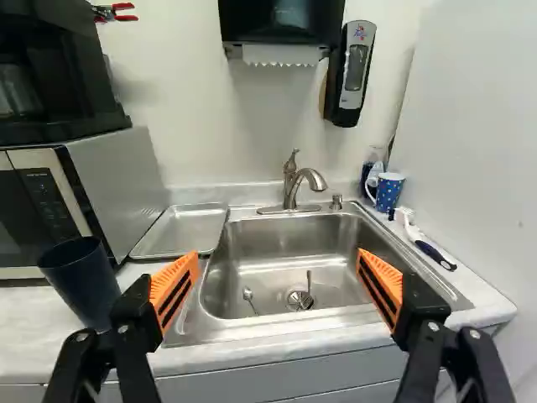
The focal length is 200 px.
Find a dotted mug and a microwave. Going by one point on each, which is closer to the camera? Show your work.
Dotted mug: at (390, 180), depth ≈ 71.6 cm
Microwave: at (97, 186), depth ≈ 43.7 cm
Comparison: 43.7 < 71.6
Answer: microwave
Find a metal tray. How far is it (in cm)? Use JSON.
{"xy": [185, 228], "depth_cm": 69.7}
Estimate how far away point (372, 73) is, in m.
0.720
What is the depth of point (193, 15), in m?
0.591
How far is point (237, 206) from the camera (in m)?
0.852
